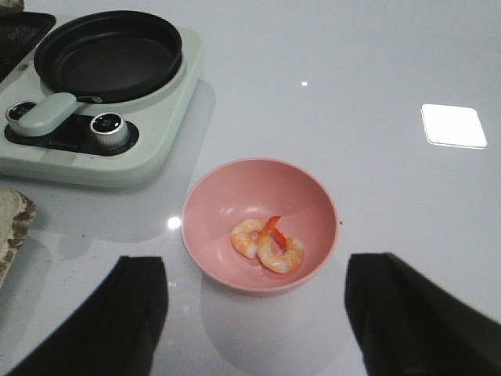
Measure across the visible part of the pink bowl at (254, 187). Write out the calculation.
Real span ≈ 13.1 cm
Opposite edges: (182, 225), (338, 225)
Apparent span = 338 − 182 = 156 px
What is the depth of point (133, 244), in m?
0.37
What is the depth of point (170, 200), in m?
0.41
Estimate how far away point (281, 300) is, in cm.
33.7
